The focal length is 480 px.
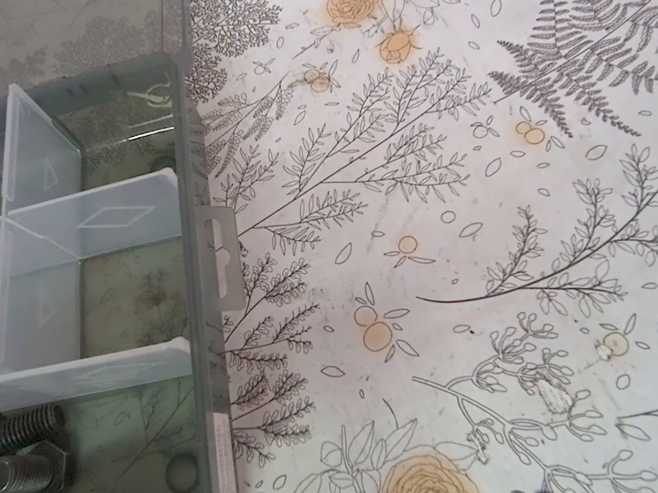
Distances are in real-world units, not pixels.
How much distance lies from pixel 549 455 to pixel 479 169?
11.8 centimetres

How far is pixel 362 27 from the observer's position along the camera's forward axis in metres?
0.27

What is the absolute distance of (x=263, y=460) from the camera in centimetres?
20.2

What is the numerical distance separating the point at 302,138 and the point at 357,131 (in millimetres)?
28

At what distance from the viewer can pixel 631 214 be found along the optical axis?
8.77 inches

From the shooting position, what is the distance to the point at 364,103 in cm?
25.7

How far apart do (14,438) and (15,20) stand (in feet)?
0.84

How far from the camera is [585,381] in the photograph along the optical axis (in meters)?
0.20

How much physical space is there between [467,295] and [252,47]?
6.93 inches

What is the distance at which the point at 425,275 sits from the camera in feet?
0.73

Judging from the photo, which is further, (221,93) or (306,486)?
(221,93)

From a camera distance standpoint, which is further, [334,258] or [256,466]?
[334,258]

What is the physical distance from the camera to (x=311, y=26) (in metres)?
0.28

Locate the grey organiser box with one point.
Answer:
(197, 291)

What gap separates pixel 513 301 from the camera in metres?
0.21

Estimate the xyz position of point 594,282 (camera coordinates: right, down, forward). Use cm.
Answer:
(11.1, 1.4, 21.5)

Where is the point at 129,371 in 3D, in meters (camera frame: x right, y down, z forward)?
(-0.080, 0.047, 0.187)
